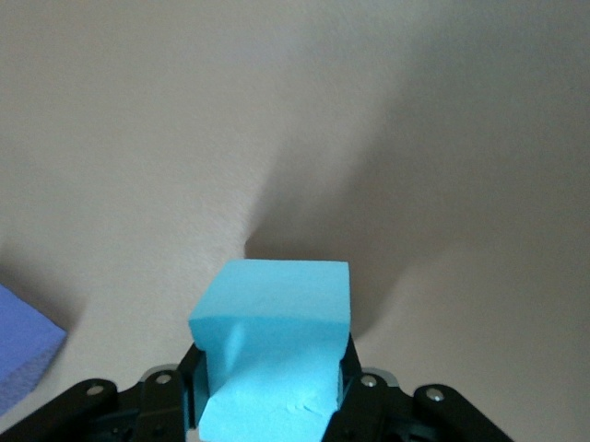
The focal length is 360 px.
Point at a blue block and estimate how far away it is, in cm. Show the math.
Pixel: (269, 322)
Endpoints: (204, 350), (345, 350)
Size in the image = 345 - 204 = 141 px
Physical size ≈ 5.3 cm
Depth = focal length * physical size / size in the image = 360 * 5.3 / 141 = 13.5 cm
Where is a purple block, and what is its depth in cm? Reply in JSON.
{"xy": [31, 340], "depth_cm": 20.7}
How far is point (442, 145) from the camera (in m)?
0.176
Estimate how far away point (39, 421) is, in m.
0.093
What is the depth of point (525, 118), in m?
0.170
